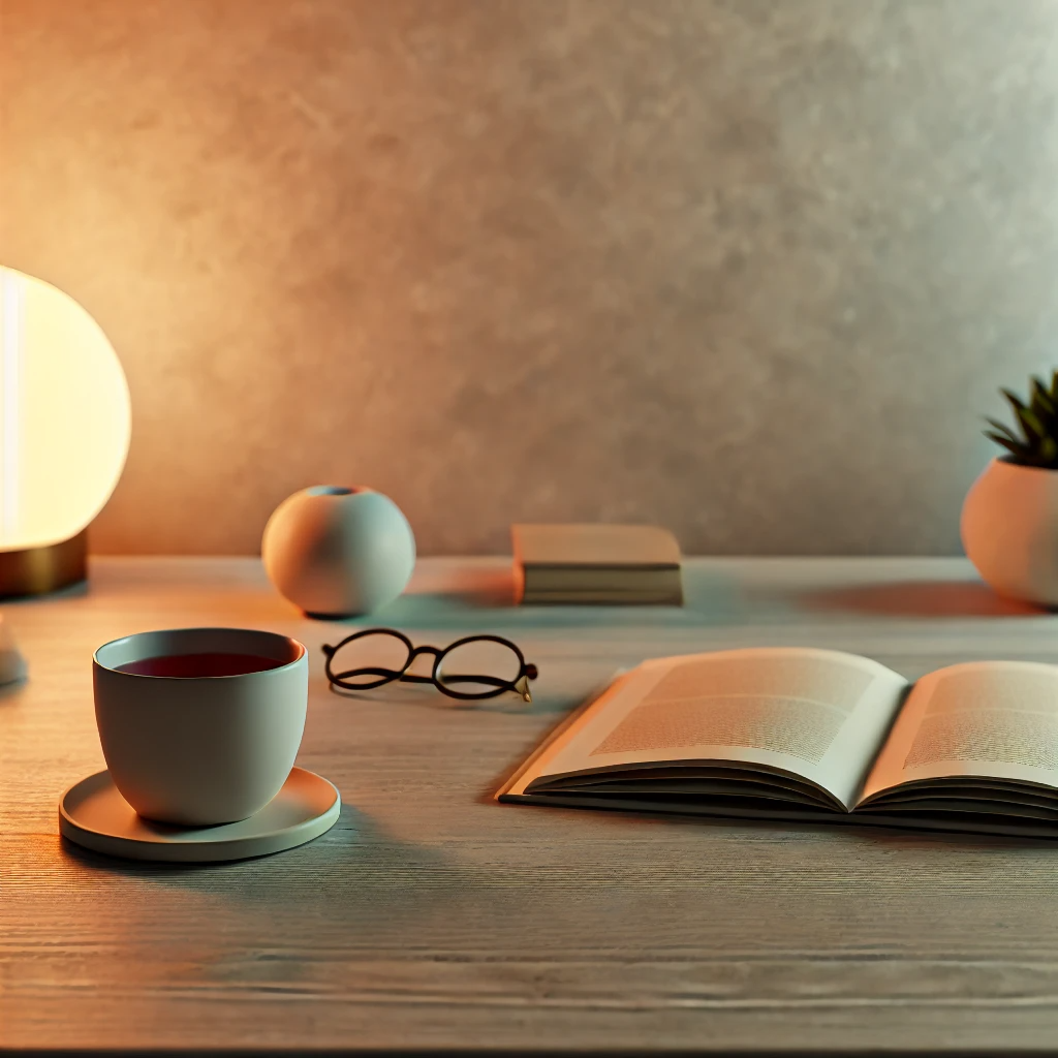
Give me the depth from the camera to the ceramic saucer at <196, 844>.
Somewhere near 35.6 inches.
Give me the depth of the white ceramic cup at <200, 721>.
Somewhere near 35.1 inches.
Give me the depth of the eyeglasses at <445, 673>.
Somewhere near 47.9 inches.
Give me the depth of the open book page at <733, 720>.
Somewhere near 40.3 inches.
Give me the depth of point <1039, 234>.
Somewhere near 63.5 inches.
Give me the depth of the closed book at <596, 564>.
Somewhere near 55.9 inches.
